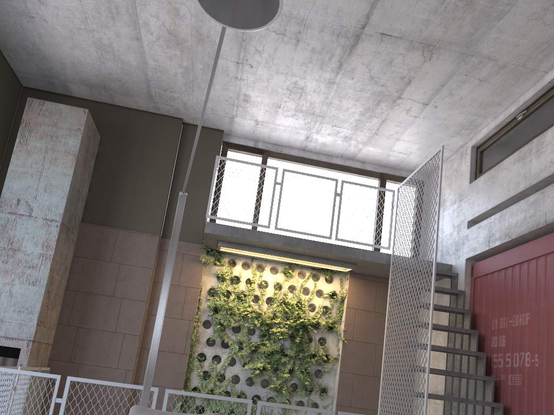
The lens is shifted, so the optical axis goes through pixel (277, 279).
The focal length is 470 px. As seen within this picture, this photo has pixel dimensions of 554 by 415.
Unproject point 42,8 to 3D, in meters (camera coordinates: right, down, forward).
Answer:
(-2.76, -3.18, 5.59)

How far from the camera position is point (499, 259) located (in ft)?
19.8

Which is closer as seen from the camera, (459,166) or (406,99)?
(406,99)

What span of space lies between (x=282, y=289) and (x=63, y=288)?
3226mm

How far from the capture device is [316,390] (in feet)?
24.1

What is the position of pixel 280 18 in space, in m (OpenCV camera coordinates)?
(0.04, -2.88, 5.23)

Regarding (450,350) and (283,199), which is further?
(283,199)

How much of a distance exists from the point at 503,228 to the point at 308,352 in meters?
3.29

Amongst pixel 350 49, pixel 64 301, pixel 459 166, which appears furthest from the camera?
pixel 459 166

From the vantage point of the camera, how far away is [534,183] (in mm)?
5426

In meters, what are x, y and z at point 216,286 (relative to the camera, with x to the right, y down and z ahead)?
(-0.95, 0.12, 7.41)

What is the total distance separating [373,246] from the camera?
22.5 ft

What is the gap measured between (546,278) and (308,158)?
4.32m

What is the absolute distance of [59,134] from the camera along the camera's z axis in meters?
6.41

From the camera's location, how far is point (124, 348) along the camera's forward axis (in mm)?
6778

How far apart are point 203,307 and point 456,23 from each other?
4933mm

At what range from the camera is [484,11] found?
478 centimetres

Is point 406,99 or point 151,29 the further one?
point 406,99

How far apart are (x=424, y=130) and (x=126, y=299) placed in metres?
5.04

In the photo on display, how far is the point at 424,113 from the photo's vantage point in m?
6.62

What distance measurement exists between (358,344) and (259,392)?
171 centimetres

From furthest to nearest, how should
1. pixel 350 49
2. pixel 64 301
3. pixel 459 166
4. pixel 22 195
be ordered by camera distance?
pixel 459 166, pixel 64 301, pixel 22 195, pixel 350 49

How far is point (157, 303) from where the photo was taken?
23.3 feet
